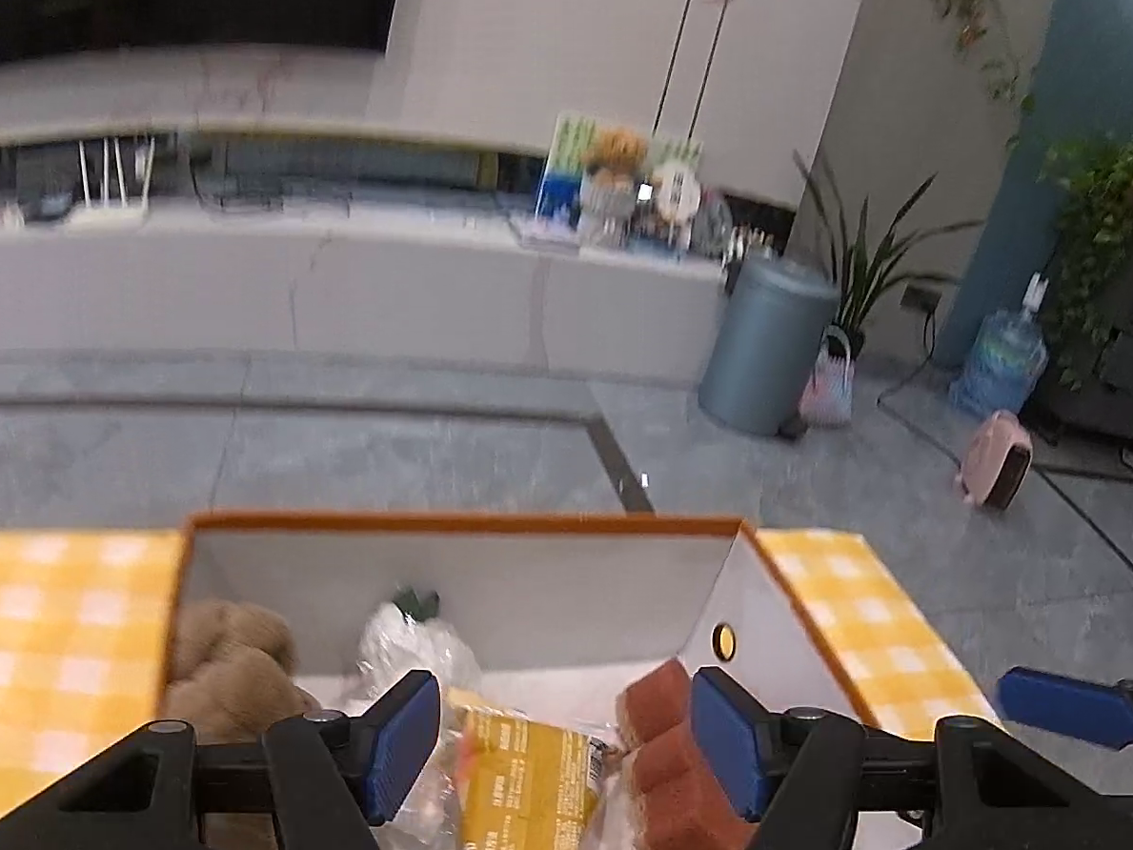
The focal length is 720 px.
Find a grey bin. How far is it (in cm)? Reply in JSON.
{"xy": [780, 310], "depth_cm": 148.2}
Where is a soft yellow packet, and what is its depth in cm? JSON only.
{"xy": [526, 779], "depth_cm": 28.7}
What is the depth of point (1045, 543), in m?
1.587
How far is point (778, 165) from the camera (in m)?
1.718
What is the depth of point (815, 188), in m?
1.736
